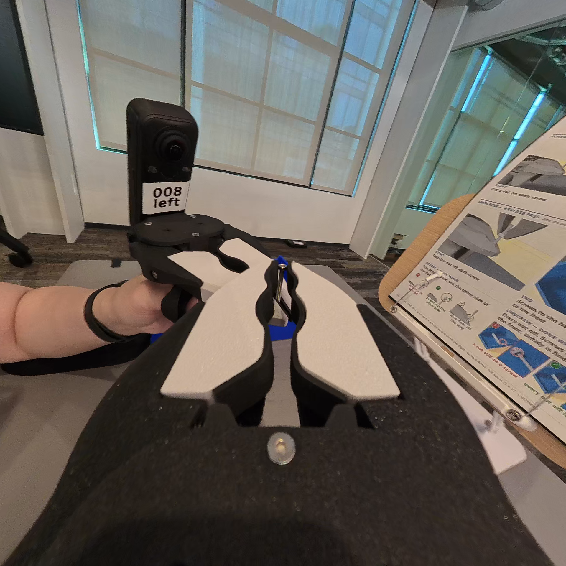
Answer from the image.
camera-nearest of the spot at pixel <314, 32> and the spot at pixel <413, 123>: the spot at pixel <314, 32>
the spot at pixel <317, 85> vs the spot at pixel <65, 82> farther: the spot at pixel <317, 85>
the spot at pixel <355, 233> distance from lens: 12.0 feet
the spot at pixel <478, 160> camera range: 13.1 feet
